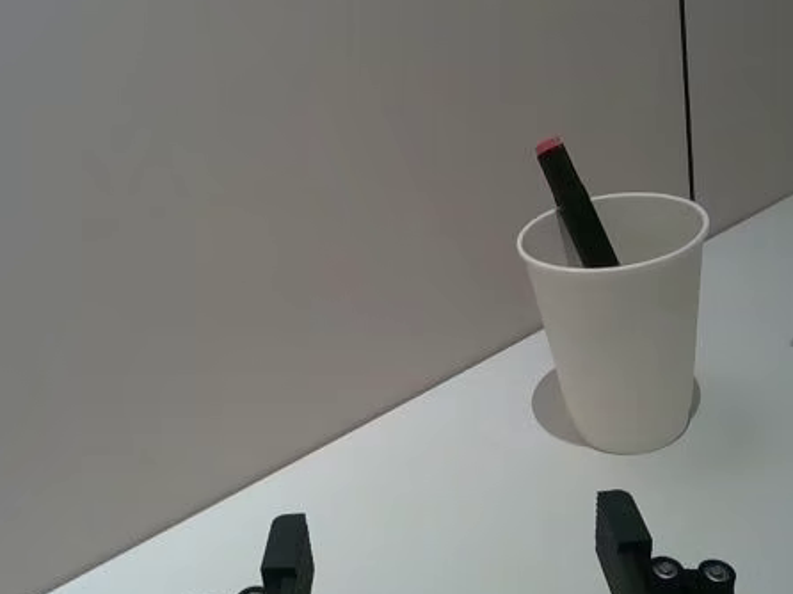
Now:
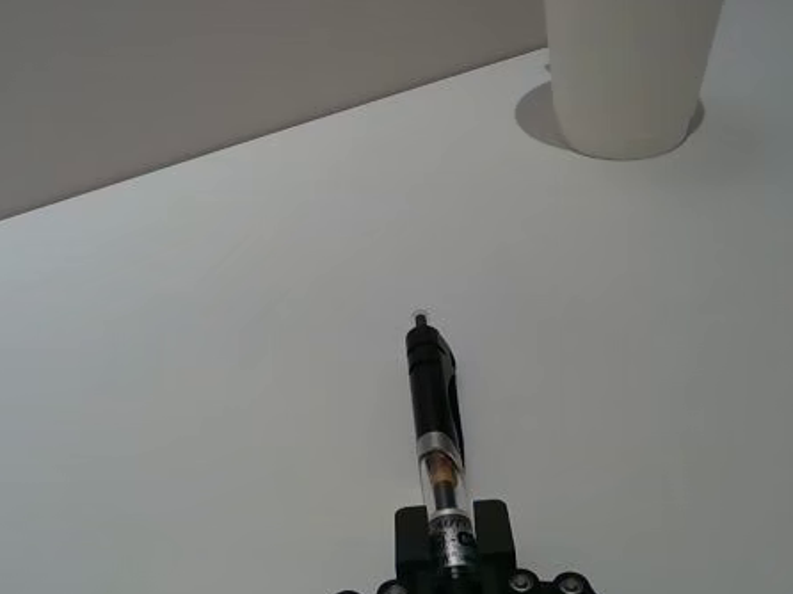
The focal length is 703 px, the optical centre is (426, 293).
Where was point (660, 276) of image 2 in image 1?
hidden
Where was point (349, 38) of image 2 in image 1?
[377, 356]
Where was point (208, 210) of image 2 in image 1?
hidden
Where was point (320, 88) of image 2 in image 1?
[356, 400]
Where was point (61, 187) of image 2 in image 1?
[134, 530]
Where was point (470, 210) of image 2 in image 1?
[508, 524]
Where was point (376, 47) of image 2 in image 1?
[401, 357]
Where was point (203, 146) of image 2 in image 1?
[257, 470]
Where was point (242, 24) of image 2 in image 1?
[287, 364]
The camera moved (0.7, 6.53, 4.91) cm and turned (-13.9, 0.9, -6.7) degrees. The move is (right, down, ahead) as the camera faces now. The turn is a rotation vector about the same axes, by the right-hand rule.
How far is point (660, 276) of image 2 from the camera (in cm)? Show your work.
Match in image 1: hidden, so can't triangulate
Depth ≈ 25.6 cm
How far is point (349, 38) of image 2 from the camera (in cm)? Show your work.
Match in image 1: (377, 356)
Lens distortion: small
With the camera's turn undone = (377, 356) rotated by (13.9, -0.9, 6.7) degrees = (368, 178)
Shift in y = 178 - 38 = 140 px
Pixels from centre = 178 - 293 = -115 px
Depth = (focal length · move down - pixels from centre · move ahead) / shift = (703 · 6.53 - (-115) · 4.91) / 140 = (4590.59 - (-564.65)) / 140 = 5155.24 / 140 = 36.8 cm
